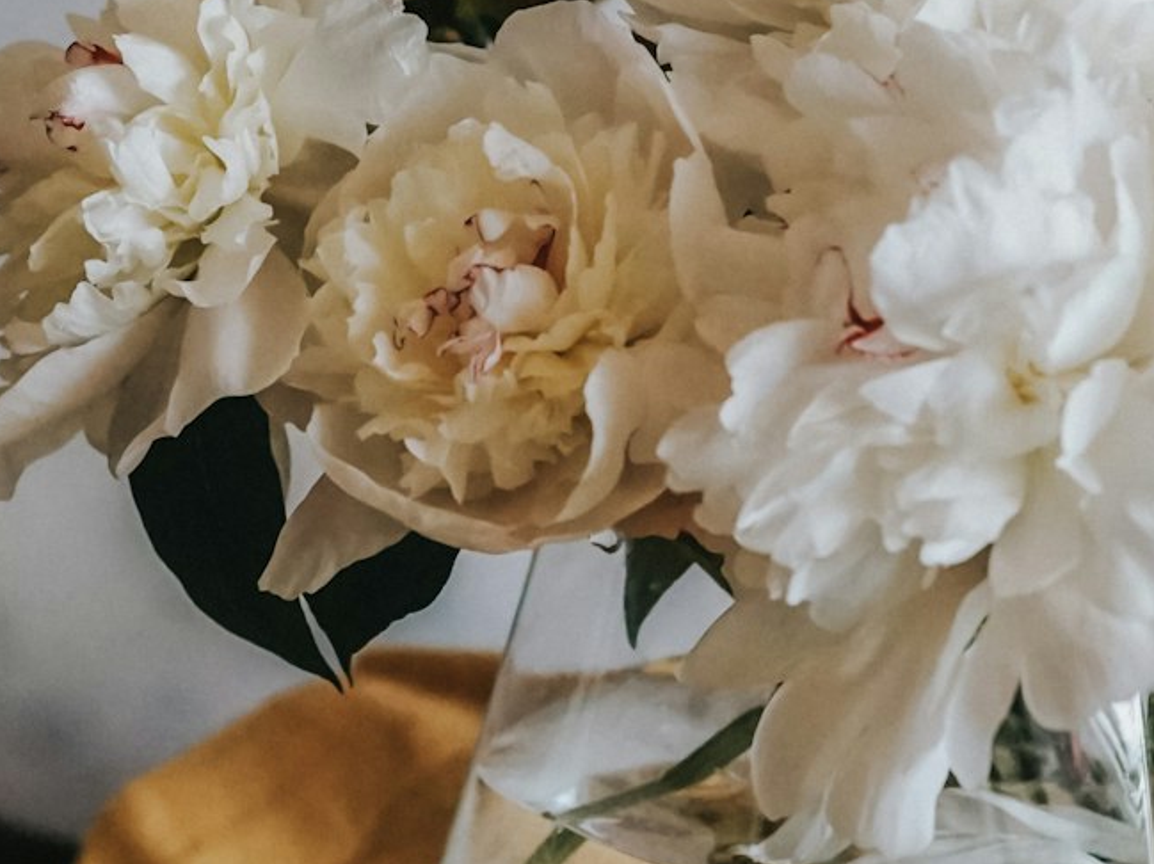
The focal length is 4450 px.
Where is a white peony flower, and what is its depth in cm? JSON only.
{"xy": [973, 415], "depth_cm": 56.8}
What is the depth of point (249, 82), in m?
0.623
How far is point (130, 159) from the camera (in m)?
0.616
